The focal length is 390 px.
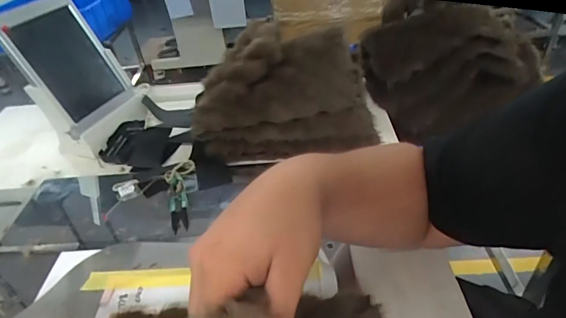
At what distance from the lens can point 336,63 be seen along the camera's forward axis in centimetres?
59.3

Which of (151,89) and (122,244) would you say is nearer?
(122,244)

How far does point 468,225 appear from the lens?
392mm

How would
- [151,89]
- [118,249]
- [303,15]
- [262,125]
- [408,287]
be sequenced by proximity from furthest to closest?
[303,15] > [151,89] > [262,125] > [118,249] > [408,287]

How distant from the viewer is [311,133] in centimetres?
59.7

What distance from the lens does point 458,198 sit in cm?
39.0

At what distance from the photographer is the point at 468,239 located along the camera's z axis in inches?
15.51

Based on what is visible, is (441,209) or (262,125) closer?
(441,209)

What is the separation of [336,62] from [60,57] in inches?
19.10

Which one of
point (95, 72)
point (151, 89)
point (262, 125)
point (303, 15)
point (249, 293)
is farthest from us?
point (303, 15)

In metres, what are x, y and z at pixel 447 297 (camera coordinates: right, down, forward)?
(0.178, 0.150, 0.421)

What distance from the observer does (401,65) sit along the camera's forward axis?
68.8cm

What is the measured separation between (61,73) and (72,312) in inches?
17.86

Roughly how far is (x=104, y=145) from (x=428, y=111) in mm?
557

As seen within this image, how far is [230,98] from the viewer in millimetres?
603

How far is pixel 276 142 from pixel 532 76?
1.458ft

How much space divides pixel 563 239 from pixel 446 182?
118 mm

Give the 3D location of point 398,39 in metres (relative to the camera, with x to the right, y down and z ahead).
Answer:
(0.204, -0.210, 0.687)

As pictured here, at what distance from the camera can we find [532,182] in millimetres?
375

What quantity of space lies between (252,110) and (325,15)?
1.169 metres

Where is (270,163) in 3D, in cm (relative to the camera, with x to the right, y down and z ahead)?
(-2.0, 0.6, 61.3)

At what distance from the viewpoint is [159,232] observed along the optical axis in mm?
508

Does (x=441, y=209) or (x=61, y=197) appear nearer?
(x=441, y=209)
